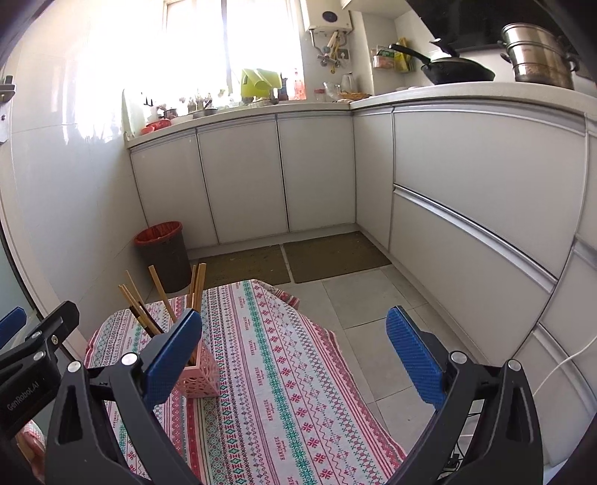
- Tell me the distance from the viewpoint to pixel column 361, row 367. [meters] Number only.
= 0.617
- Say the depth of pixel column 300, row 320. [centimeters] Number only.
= 49.1
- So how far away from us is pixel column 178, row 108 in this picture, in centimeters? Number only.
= 133.4
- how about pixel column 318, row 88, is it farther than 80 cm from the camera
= Yes.
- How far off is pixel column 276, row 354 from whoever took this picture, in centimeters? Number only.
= 40.8
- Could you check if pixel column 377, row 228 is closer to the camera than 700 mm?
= No.
